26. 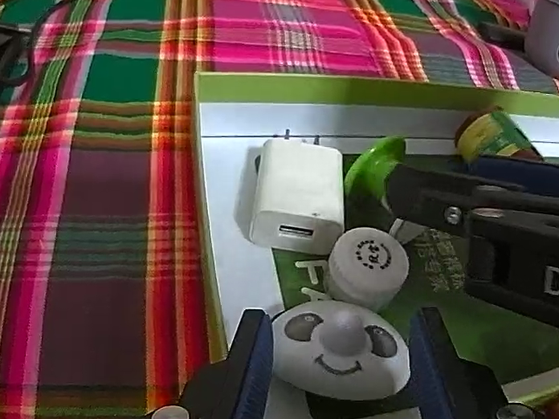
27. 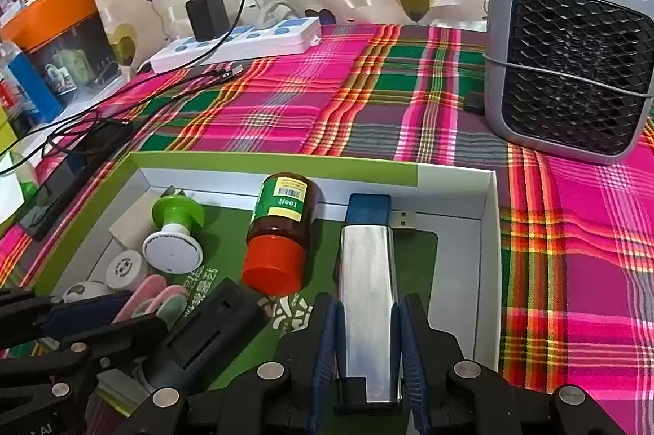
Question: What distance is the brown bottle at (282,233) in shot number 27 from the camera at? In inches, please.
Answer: 5.9

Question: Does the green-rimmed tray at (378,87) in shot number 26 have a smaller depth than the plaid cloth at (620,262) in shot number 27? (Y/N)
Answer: N

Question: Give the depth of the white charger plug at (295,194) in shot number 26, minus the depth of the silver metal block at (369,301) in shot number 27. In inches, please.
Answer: 2.2

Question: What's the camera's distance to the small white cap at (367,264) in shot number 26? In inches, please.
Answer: 6.5

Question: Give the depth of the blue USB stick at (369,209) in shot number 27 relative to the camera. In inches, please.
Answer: 6.7

